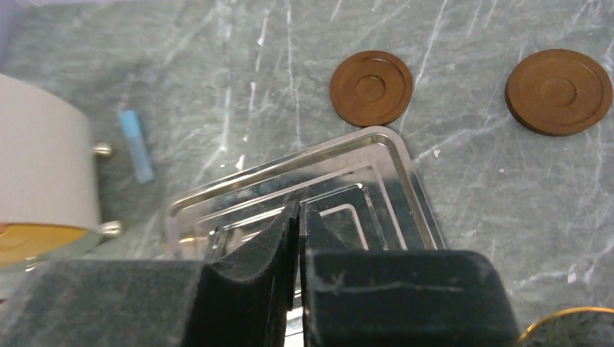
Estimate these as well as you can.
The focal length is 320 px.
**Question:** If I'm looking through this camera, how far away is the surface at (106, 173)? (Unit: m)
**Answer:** ~0.48 metres

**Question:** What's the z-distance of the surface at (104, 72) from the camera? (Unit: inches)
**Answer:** ~21 inches

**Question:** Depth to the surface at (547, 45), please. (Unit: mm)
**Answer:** ~396 millimetres

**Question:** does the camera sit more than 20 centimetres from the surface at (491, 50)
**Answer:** yes

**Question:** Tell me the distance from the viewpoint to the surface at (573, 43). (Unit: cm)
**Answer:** ~39 centimetres

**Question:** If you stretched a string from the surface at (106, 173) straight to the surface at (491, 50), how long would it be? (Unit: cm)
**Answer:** ~58 centimetres

